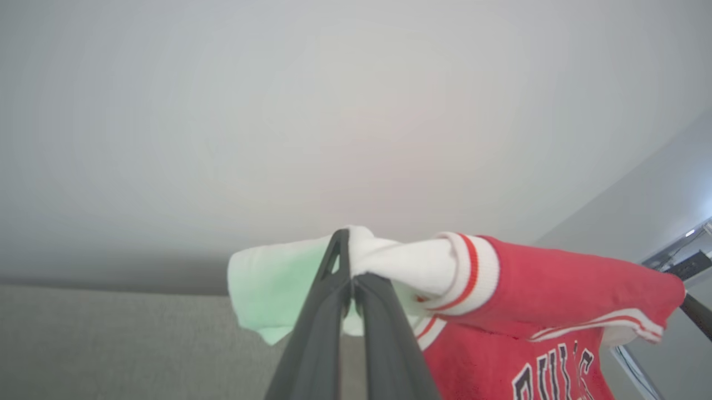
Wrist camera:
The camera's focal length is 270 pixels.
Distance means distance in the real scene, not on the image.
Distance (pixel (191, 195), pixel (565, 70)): 484 mm.
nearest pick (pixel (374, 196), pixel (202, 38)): Pixel (202, 38).
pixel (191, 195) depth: 328 mm.
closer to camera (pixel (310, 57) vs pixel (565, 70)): Pixel (310, 57).
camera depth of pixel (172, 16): 207 mm.
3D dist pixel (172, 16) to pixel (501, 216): 550 mm.
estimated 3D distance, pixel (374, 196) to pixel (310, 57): 206 mm.
